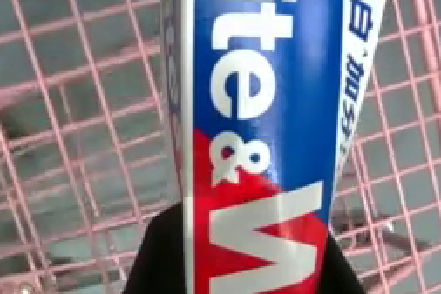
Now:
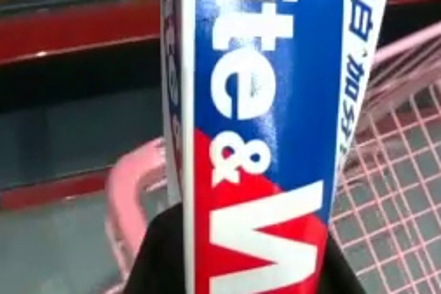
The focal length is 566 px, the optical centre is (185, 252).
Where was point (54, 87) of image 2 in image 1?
out of view
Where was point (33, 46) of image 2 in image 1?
out of view
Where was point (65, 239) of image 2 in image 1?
out of view
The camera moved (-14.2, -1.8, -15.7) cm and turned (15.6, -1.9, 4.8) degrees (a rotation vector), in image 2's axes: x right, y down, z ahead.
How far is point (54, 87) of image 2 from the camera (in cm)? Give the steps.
In image 1: out of view, so can't triangulate
Depth by eye: about 93.4 cm
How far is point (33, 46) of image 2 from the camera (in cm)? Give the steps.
In image 1: out of view, so can't triangulate
Depth by eye: about 54.5 cm
